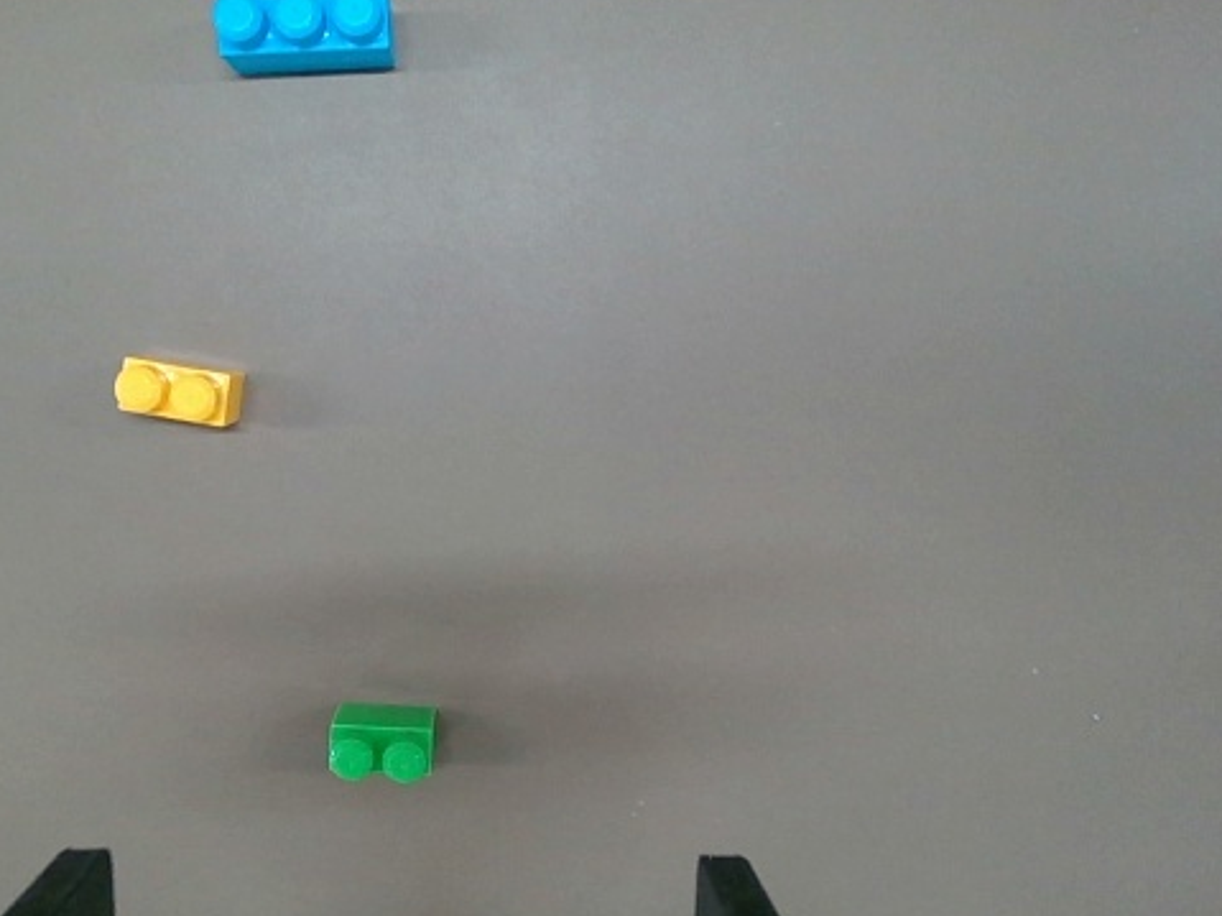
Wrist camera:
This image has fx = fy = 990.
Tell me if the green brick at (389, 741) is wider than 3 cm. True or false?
True.
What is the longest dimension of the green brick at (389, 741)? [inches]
About 2.5 in.
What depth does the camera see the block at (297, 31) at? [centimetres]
About 52.9 cm.
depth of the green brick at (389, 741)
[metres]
About 0.598 m.
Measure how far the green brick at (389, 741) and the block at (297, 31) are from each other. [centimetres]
About 40.6 cm.
